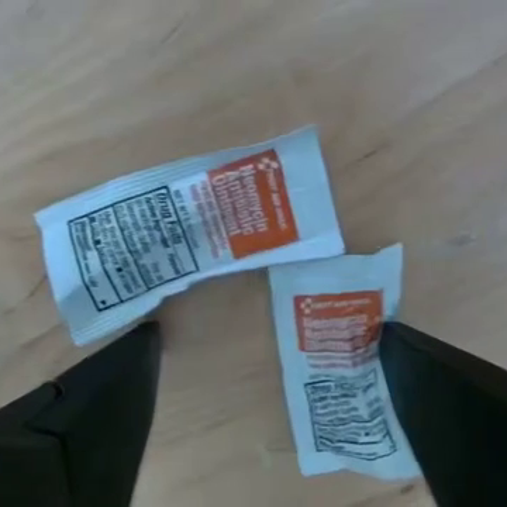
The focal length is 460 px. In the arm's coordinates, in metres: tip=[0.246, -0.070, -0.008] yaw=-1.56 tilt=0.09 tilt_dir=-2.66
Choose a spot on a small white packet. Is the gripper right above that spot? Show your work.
Small white packet: pixel (227, 211)
Going straight down, the gripper lands at: (268, 338)
Error right in the image ≈ -0.010 m
Error up in the image ≈ 0.032 m
Image right, in the arm's axes = (cos(yaw), sin(yaw)) = (cos(-1.56), sin(-1.56)) = (0.011, -1.000)
Image up, in the arm's axes = (-sin(yaw), cos(yaw)) = (1.000, 0.011)
Move = error right * image right + error up * image up = -0.010 * (0.011, -1.000) + 0.032 * (1.000, 0.011) = (0.032, 0.010) m
Target = tip + move = (0.246, -0.070) + (0.032, 0.010) = (0.278, -0.060) m
Length of the move = sqrt(0.032^2 + 0.010^2) = 0.034 m
Lined up (within 0.02 m)? 0.034 >= 0.02, so no
